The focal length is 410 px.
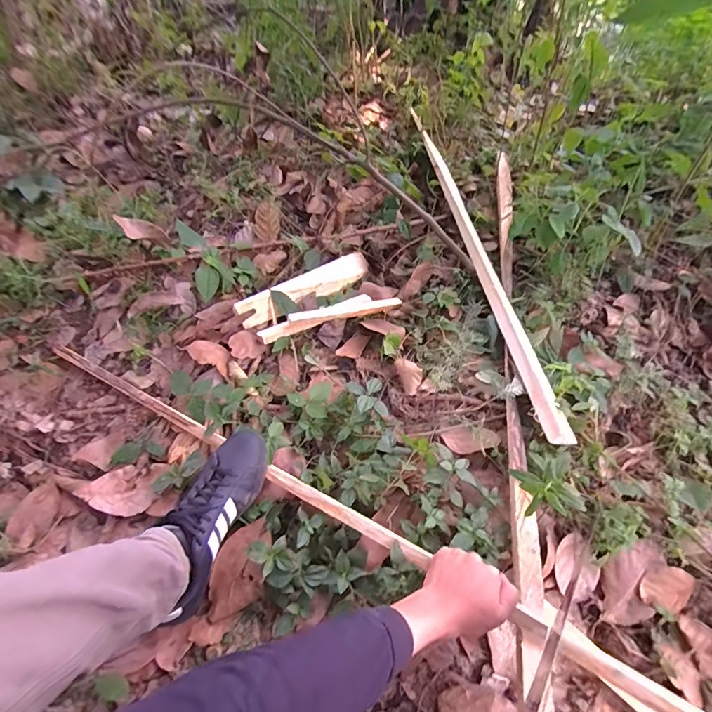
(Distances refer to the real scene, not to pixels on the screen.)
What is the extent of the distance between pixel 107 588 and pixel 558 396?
2.210 ft

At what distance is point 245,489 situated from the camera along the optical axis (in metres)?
0.62

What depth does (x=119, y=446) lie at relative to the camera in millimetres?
721

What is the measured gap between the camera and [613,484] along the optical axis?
658 millimetres

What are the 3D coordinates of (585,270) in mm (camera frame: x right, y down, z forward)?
(494, -184, 882)

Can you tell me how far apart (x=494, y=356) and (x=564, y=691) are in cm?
50.8

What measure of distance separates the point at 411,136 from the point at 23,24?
1.33 m

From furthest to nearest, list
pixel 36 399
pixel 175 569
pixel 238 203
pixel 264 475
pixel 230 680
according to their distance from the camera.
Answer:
pixel 238 203
pixel 36 399
pixel 264 475
pixel 175 569
pixel 230 680

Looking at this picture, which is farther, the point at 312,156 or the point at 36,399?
the point at 312,156

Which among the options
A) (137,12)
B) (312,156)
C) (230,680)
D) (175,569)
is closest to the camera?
(230,680)

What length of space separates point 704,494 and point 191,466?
823mm

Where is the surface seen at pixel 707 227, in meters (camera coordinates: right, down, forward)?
(0.913, -0.335, 1.063)

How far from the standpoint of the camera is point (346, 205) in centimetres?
106.4

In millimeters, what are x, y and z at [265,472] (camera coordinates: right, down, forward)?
(-144, 185, 652)

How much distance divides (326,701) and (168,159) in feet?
3.90

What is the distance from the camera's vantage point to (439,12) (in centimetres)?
152.8

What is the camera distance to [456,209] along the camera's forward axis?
40.69 inches

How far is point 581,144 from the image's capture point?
3.493 ft

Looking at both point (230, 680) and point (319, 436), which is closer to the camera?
point (230, 680)

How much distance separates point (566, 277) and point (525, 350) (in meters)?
0.23

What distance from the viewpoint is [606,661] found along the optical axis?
0.46 metres

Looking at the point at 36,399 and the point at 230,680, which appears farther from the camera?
the point at 36,399

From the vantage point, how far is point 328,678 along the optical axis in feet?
1.04
